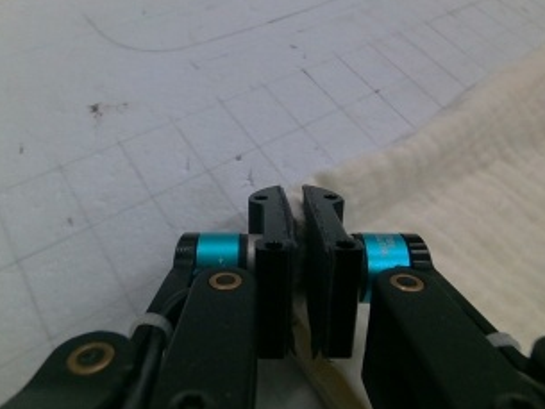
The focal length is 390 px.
<question>How far from the camera would you say the cloth at (x=503, y=186) is? Use inches.</question>
<answer>I'd estimate 6 in.</answer>
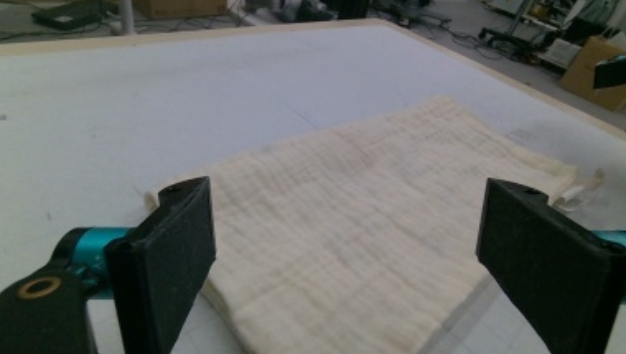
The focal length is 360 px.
<question>How far from the camera would you say the cloth at (x=358, y=223) is? Use inches.</question>
<answer>I'd estimate 9 in.</answer>
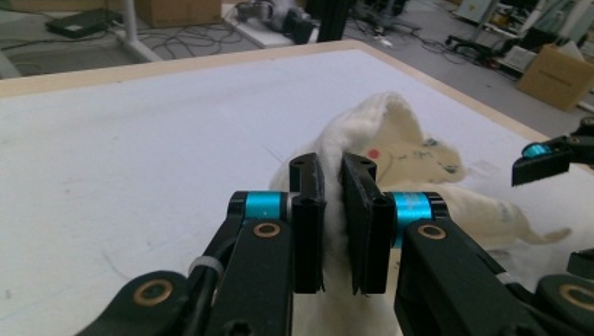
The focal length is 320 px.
<question>How far from the camera would you say the spot at pixel (x=342, y=18) is? Use inches.</question>
<answer>I'd estimate 52 in.</answer>
